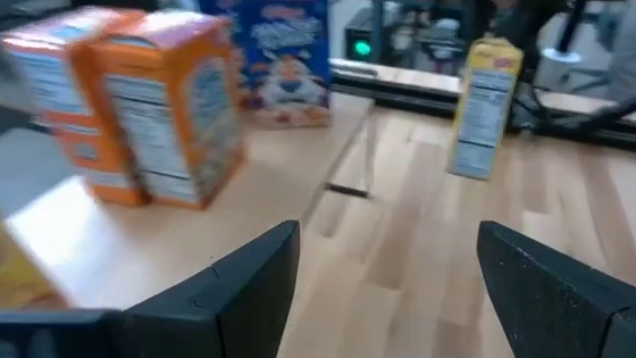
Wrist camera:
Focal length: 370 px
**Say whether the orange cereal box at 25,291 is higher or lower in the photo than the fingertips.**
lower

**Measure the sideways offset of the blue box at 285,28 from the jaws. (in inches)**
left 2.8 in

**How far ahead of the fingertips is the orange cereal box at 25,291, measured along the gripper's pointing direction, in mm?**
44 mm

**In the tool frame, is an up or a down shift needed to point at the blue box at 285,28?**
up

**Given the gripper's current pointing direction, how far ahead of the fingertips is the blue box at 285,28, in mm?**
228 mm

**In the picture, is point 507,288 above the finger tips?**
no

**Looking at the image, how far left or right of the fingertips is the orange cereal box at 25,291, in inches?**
left 6.5 in

